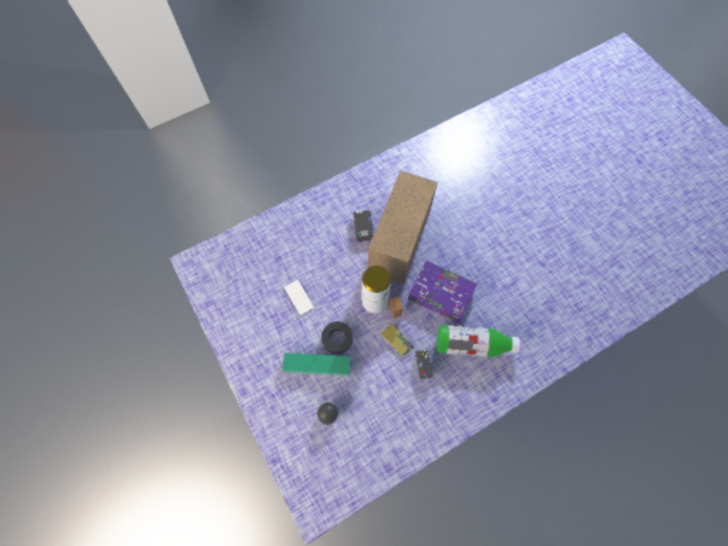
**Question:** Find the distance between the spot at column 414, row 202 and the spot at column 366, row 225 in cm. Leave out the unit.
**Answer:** 13.1

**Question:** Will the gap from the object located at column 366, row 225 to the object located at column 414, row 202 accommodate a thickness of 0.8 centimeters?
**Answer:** Yes.

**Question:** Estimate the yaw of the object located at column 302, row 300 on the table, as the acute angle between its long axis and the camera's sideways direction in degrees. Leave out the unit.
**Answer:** 59

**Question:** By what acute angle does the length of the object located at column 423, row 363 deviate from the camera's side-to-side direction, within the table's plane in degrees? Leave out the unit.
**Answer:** 81

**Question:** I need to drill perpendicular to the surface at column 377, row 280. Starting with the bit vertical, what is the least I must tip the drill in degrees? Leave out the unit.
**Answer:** 1

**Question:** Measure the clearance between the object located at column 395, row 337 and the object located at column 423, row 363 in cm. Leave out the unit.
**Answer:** 1.1

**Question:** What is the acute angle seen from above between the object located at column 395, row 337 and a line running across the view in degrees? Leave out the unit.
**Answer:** 47

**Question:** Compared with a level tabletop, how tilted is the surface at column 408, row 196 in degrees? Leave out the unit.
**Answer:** 0

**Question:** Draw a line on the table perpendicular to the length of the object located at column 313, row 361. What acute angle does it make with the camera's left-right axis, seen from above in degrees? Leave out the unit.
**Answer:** 86

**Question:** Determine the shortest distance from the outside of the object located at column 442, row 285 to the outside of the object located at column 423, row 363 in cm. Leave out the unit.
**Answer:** 8.3

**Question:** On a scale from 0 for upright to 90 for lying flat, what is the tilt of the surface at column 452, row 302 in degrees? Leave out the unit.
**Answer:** 90

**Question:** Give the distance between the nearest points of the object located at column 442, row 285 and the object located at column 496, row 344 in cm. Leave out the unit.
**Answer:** 1.4

